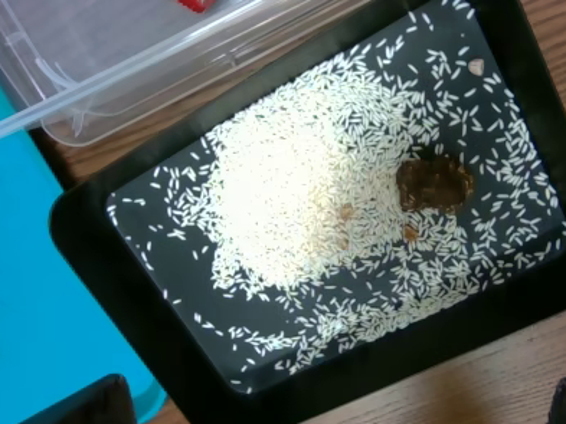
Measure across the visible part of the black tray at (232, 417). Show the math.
True size ~ 19.7 cm
Opposite edges: (264, 70), (398, 378)
Size in the image = sqrt((398 - 264)**2 + (378 - 70)**2) = 336 px
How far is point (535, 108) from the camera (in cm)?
25.0
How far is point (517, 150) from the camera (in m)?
0.27
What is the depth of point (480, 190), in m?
0.27
